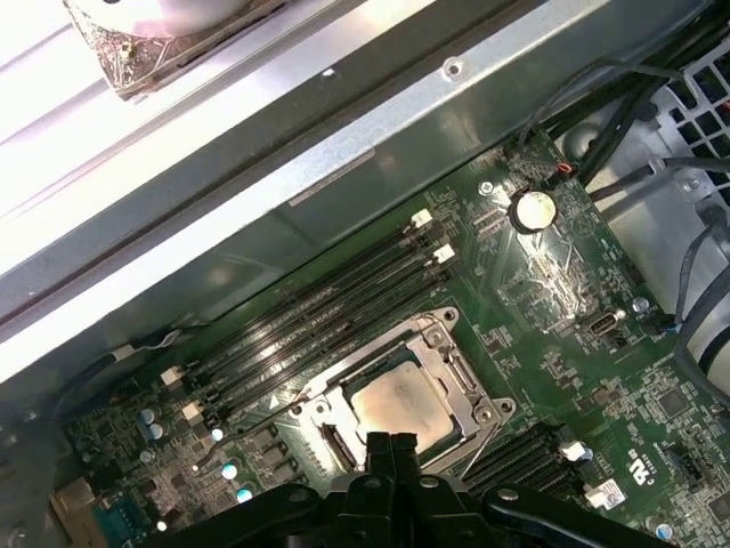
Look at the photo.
I need to know: is the point at <325, 521> nearer the camera than the cpu at <399, 402> is? Return a boolean. true
In this picture, how far from the camera is the point at <473, 402>? Use centimeters. 23.2
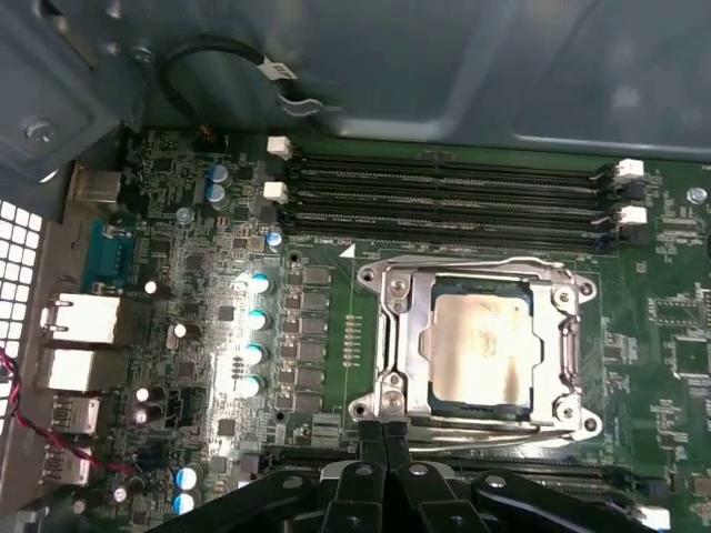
In this picture, how far from the camera is the thin metal locking lever at <500, 441>? Use centimeters. 17.5
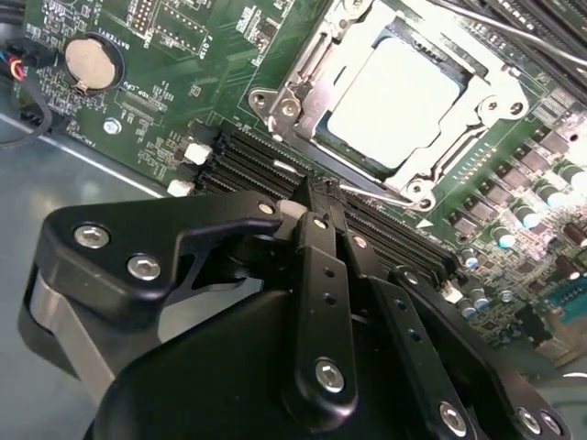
In this picture, how far from the camera is the cpu cover at <321, 87>? Use centimeters. 14.6
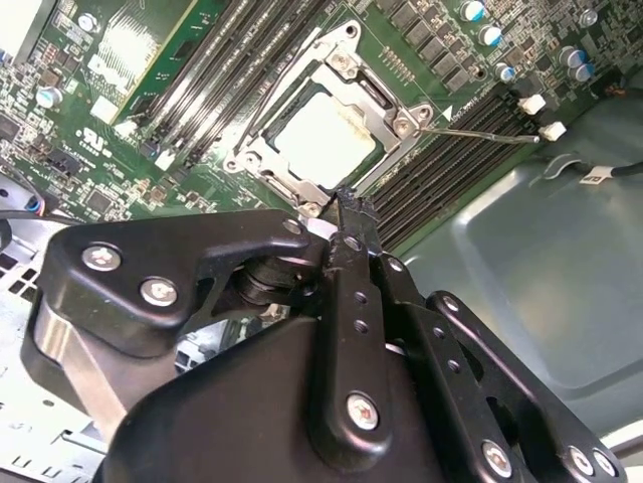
In this picture, how far from the camera is the thin metal lever rod at <484, 134>? Use centimeters. 21.2
